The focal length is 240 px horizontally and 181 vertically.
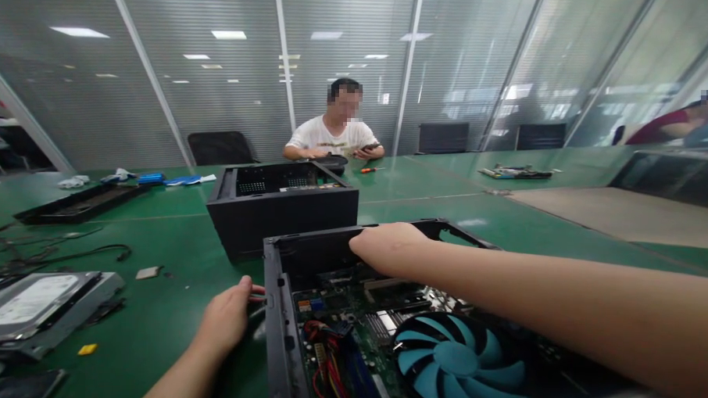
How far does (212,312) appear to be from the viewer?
255 mm

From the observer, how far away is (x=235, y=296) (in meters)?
0.270

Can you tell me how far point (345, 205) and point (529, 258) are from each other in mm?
325

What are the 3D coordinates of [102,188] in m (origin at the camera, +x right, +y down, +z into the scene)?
(-1.029, -0.061, 0.911)

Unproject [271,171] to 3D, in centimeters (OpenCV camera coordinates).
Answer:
(-25.7, -10.9, 75.8)

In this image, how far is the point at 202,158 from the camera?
7.676 feet

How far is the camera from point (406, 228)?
10.97 inches

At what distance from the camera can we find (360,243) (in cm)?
29.0

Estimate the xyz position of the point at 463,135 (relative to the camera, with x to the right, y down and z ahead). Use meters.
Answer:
(1.021, -0.762, 2.617)

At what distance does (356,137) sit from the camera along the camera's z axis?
67.39 inches

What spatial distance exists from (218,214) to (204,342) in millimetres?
270

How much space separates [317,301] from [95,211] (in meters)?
0.889

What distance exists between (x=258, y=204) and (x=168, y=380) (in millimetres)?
323

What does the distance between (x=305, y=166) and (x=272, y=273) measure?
62.2 centimetres

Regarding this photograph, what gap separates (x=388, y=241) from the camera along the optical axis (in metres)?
0.267

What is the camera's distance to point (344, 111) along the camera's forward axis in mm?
1624

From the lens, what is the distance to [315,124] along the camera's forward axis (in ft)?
5.358
